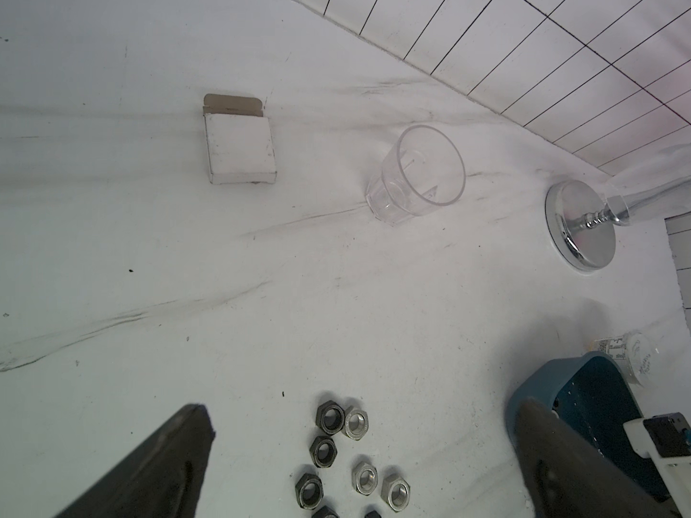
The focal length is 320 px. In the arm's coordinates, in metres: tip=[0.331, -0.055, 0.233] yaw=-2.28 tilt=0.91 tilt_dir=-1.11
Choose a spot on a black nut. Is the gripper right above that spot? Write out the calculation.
Black nut: at (328, 419)
Where the gripper would land: (237, 375)
Gap right in the image: about 0.086 m
Gap up in the image: about -0.037 m
Image right, in the arm's axes = (cos(yaw), sin(yaw)) = (cos(-2.28), sin(-2.28)) = (-0.651, -0.759)
Image up, in the arm's axes = (-sin(yaw), cos(yaw)) = (0.759, -0.651)
Move = gap right * image right + gap up * image up = 0.086 * (-0.651, -0.759) + (-0.037) * (0.759, -0.651) = (-0.084, -0.041) m
Target = tip + move = (0.331, -0.055) + (-0.084, -0.041) = (0.247, -0.096) m
Length of the move = sqrt((-0.084)^2 + (-0.041)^2) = 0.093 m
Lined up (within 0.02 m)? 0.093 >= 0.02, so no
